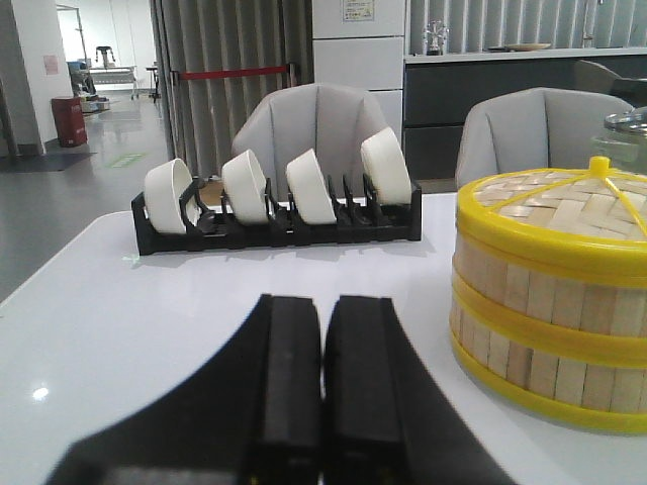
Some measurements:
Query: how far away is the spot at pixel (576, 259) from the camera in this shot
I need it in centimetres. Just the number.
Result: 32.6
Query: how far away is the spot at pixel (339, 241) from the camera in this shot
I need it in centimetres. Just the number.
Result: 71.0
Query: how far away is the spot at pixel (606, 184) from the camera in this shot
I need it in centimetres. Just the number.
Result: 38.5
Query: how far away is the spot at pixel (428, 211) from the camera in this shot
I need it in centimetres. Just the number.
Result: 84.5
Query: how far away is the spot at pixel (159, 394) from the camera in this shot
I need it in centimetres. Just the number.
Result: 41.0
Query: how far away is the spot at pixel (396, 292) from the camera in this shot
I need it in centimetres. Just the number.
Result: 56.9
